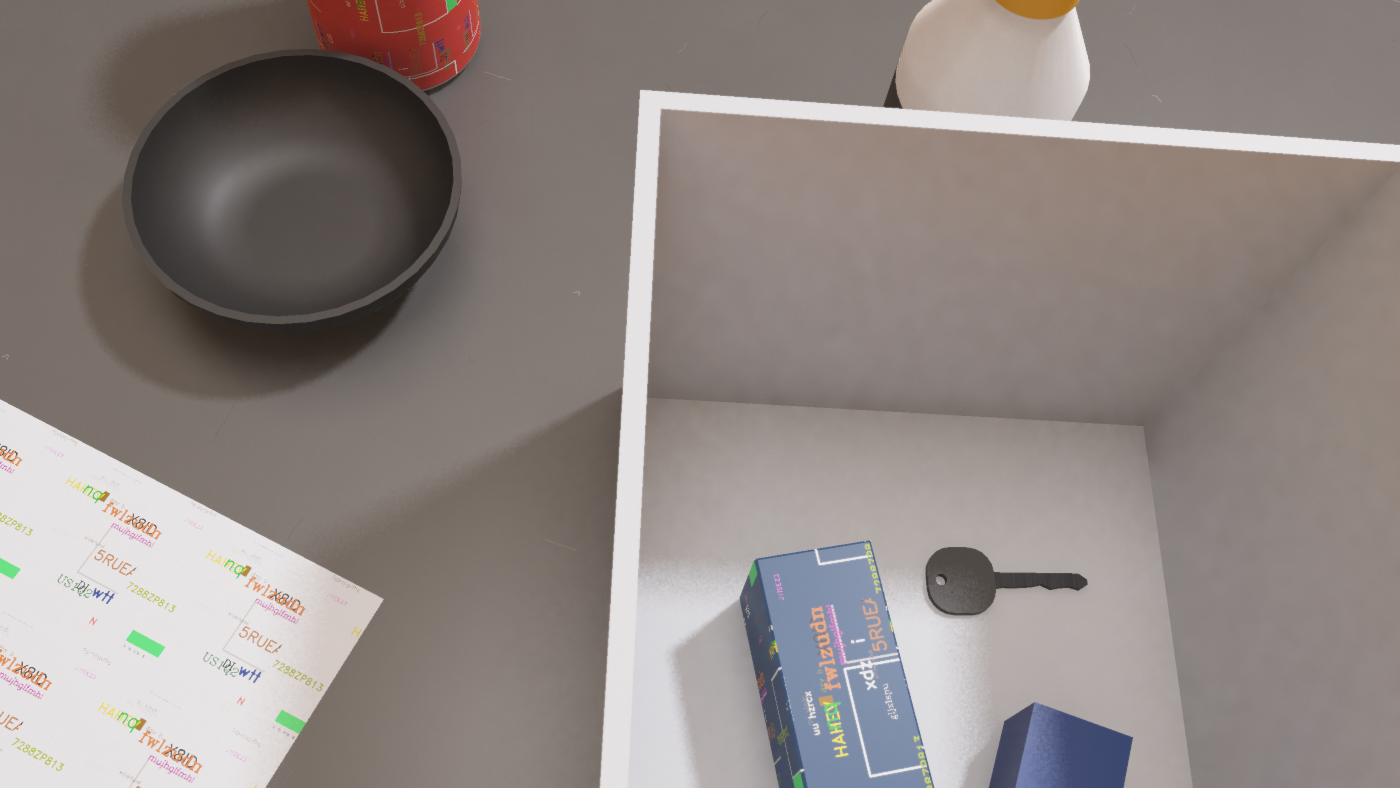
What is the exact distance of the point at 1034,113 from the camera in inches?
15.25

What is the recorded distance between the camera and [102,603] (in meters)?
0.413

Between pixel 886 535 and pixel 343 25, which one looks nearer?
pixel 886 535

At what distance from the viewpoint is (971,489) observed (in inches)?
17.82

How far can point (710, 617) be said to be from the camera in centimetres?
42.5

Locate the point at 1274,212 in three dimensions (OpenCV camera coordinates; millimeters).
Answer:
(156, -49, 340)

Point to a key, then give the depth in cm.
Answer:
(981, 581), 43.5 cm

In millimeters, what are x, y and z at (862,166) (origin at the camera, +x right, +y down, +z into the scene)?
(42, -59, 326)

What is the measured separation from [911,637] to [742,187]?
176mm

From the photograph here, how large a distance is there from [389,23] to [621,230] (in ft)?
0.378

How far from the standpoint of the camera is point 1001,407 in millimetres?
458

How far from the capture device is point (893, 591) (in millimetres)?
434

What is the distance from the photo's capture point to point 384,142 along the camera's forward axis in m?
0.486

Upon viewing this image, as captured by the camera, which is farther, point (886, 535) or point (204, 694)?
point (886, 535)

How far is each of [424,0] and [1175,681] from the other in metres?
0.361

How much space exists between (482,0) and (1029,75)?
25.7 cm

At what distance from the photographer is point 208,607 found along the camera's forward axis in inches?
16.35

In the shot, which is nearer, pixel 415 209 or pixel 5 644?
pixel 5 644
